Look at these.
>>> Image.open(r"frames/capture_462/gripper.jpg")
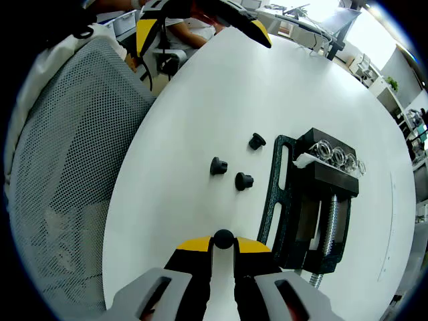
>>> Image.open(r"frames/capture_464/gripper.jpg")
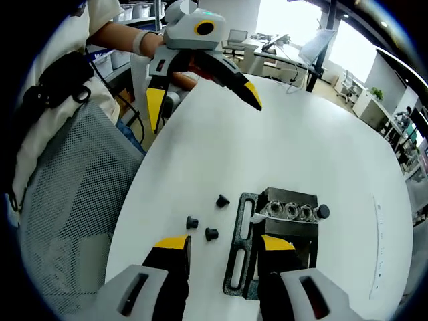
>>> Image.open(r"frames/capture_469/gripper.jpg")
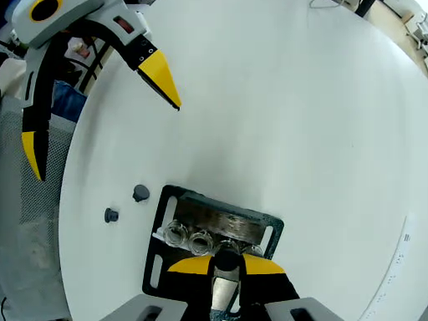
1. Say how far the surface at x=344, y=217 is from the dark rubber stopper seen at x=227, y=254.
The distance is about 164 mm.
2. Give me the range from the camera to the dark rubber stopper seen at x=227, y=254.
113 mm from the camera.
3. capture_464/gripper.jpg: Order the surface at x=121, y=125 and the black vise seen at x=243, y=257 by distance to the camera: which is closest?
The nearer one is the black vise seen at x=243, y=257.
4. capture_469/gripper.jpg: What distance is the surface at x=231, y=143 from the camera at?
Estimated at 191 mm.
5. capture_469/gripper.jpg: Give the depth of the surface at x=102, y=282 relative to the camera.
I'd estimate 181 mm.
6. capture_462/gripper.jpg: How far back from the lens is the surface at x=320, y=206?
Around 117 mm.
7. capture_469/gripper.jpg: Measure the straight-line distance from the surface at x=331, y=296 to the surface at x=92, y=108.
Close to 449 mm.
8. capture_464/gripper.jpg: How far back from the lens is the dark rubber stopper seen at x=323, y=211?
The dark rubber stopper seen at x=323, y=211 sits about 133 mm away.
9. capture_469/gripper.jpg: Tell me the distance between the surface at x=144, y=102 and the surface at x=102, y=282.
About 268 mm apart.
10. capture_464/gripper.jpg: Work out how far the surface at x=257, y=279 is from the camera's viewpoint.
The camera is 127 mm from the surface at x=257, y=279.
